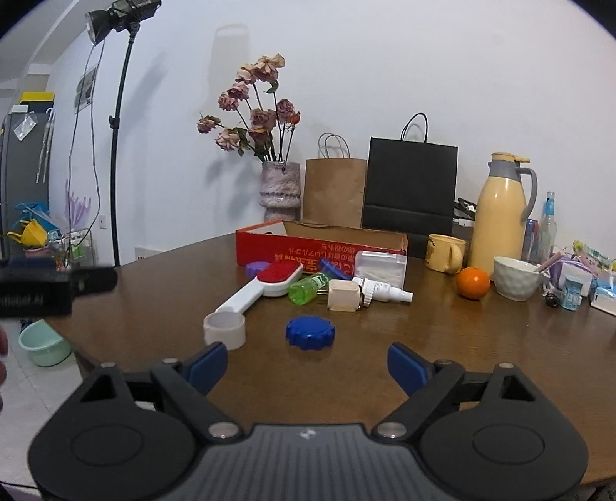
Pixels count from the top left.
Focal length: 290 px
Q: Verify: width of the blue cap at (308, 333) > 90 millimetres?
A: no
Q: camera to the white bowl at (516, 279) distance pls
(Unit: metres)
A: 0.441 metres
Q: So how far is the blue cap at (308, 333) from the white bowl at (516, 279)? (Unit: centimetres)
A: 42.2 centimetres
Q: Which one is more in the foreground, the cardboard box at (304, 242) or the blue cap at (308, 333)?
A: the blue cap
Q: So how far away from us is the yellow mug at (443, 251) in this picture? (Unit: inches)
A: 24.0 inches
